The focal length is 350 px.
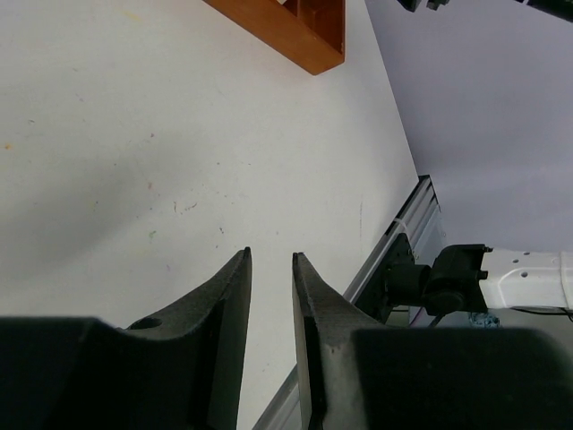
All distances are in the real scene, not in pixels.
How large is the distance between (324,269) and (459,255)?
185mm

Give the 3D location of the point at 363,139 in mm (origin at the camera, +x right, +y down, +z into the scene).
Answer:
(121, -121, 542)

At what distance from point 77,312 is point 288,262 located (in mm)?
216

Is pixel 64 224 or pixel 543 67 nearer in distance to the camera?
pixel 64 224

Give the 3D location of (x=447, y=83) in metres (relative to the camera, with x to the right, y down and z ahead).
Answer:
(0.285, -0.235, 0.611)

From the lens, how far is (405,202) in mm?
654

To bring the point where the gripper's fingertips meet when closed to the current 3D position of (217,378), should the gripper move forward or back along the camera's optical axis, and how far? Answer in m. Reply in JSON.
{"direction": "back", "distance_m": 0.065}

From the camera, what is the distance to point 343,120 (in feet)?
1.651

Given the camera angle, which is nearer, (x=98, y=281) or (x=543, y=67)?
(x=98, y=281)

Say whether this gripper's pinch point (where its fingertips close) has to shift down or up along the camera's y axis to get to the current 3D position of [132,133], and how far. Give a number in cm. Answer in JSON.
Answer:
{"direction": "up", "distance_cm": 8.3}

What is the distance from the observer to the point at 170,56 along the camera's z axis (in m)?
0.301

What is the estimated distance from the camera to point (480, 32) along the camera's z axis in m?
0.546

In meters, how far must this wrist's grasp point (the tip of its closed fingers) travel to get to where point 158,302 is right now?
0.168

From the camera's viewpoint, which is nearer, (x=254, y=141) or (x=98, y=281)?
(x=98, y=281)

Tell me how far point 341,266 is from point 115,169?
31.1cm

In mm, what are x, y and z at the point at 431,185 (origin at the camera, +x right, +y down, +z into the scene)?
(308, -66, 734)

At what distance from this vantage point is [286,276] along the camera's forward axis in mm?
390

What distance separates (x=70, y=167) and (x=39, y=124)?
1.27 inches

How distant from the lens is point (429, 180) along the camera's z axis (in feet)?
2.382

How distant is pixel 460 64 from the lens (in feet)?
1.916

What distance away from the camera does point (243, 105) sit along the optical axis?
36.1 cm

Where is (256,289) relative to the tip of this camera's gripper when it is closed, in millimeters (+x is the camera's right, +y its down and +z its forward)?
(-23, 56, 208)

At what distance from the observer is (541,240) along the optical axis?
0.667 m

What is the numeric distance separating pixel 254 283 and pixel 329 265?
13.1 cm

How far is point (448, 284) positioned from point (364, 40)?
0.403 metres

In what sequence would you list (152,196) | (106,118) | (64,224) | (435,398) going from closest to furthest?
(435,398) < (64,224) < (106,118) < (152,196)

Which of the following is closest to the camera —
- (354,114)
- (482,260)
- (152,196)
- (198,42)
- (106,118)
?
(106,118)
